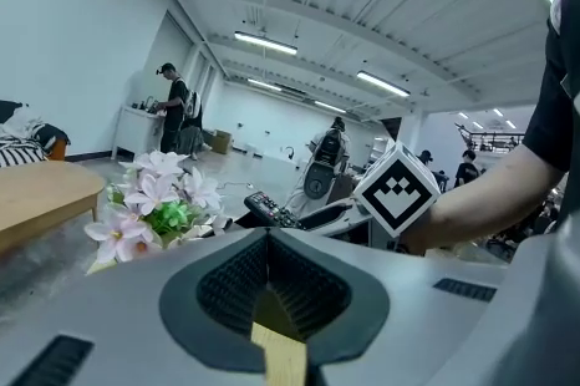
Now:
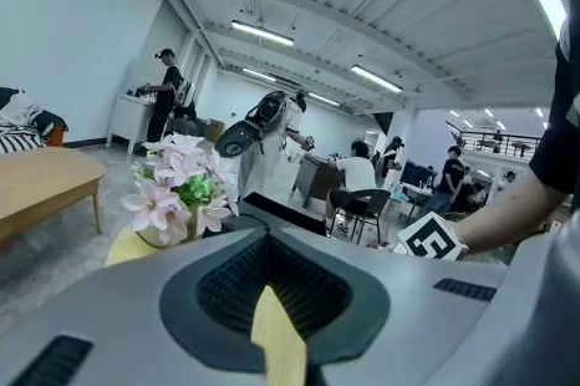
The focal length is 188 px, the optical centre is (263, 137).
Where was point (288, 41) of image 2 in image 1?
[291, 50]
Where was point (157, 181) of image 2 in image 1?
[128, 207]
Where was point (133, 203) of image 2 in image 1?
[99, 232]
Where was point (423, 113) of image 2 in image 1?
[432, 117]
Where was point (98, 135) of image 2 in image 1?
[103, 148]
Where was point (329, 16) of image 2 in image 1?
[331, 23]
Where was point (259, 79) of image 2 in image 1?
[265, 89]
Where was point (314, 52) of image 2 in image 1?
[318, 60]
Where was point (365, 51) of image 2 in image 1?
[370, 56]
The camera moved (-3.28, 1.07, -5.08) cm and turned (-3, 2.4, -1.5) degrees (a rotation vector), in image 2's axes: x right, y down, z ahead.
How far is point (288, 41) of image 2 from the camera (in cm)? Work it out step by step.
In image 1: (291, 50)
Lens distortion: too large to triangulate
Depth by eye: about 310.6 cm
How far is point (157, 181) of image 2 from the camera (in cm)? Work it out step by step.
In image 1: (128, 207)
Lens distortion: too large to triangulate
Depth by eye: about 26.5 cm
